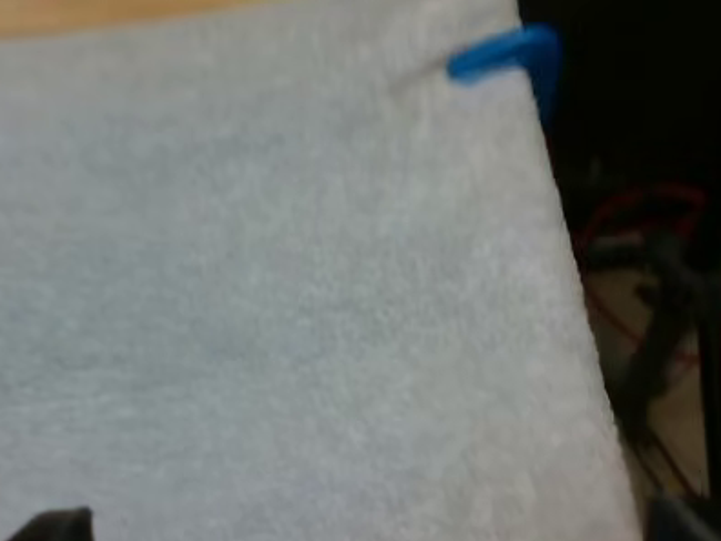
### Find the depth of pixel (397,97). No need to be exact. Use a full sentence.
As far as I can tell, pixel (397,97) is 545 mm from the camera.

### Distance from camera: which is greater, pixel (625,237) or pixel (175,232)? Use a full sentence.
Of pixel (625,237) and pixel (175,232), the more remote from the camera is pixel (625,237).

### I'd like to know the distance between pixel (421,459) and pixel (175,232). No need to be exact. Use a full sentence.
The distance separating pixel (421,459) and pixel (175,232) is roughly 154 mm.

